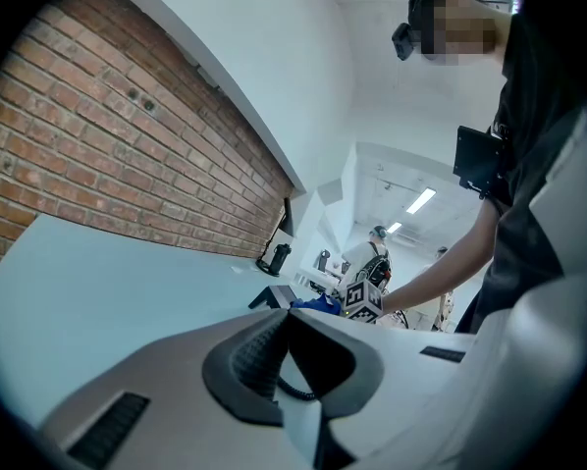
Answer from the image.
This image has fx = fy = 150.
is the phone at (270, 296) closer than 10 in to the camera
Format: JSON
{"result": false}
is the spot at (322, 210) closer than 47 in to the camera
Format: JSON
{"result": false}
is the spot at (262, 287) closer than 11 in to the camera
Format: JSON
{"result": false}
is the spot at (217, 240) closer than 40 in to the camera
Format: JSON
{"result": true}
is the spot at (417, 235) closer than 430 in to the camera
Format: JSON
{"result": true}
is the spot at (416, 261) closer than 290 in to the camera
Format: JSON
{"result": true}
